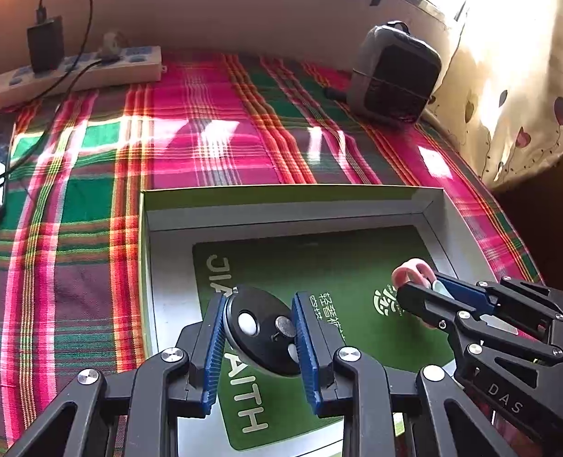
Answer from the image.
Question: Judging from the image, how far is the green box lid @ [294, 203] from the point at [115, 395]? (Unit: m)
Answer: The distance is about 0.147 m.

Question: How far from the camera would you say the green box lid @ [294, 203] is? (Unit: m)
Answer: That's 0.179 m.

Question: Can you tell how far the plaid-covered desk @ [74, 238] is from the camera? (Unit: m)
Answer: That's 0.141 m.

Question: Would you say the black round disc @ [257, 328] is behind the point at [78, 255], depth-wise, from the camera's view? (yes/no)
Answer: No

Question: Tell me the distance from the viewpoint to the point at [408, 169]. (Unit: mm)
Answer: Around 304 mm.

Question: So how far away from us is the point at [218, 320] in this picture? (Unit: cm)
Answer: Roughly 9.5 cm from the viewpoint.

